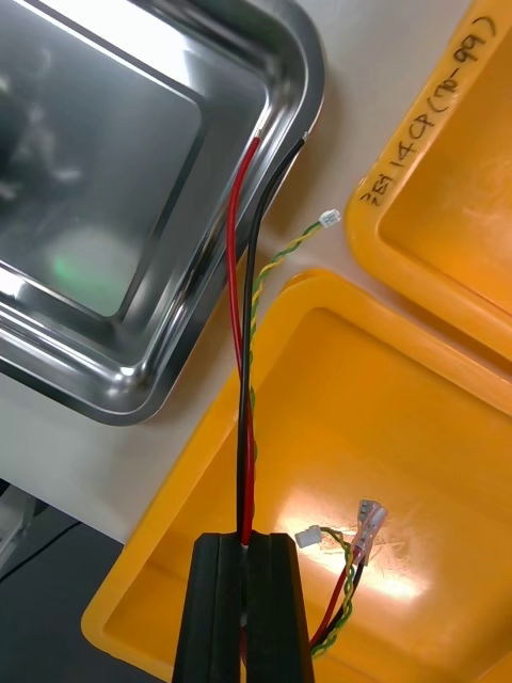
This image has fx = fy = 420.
[INFO] the yellow bin located at 363,427 distance from the spot at 180,91: 9.4 in.
[INFO] deeper of the spot at 249,21 and the yellow bin located at 363,427: The yellow bin located at 363,427.
[INFO] range to the spot at 152,531: 10.1 in.
[INFO] dist the spot at 349,346 to the spot at 374,464: 3.6 in.
[INFO] range the spot at 249,21 to the spot at 54,65: 4.5 in.
[INFO] the spot at 415,26 → the spot at 152,531 length: 12.5 in.
